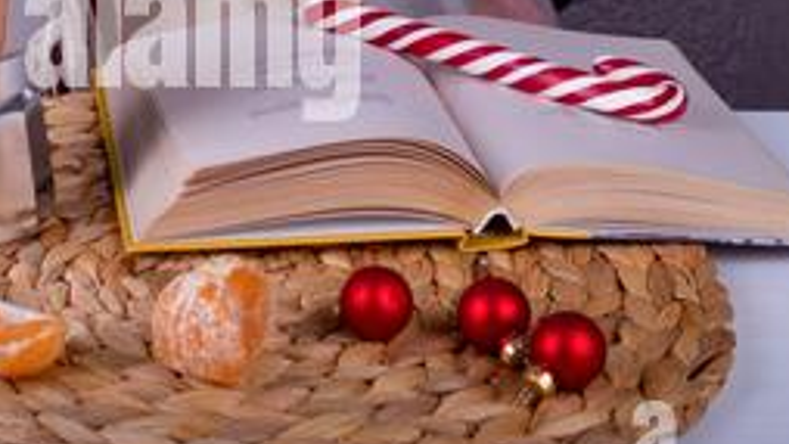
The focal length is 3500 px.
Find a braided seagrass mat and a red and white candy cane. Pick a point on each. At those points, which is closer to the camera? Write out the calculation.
Braided seagrass mat: pixel (132, 414), depth: about 133.7 cm
Red and white candy cane: pixel (510, 63), depth: about 160.5 cm
Compare the depths: 133.7 < 160.5
Answer: braided seagrass mat
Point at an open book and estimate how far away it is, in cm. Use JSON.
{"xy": [442, 163], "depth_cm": 149.7}
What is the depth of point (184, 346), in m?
1.359
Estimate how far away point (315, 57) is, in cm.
159.4
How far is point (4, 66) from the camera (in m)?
1.485
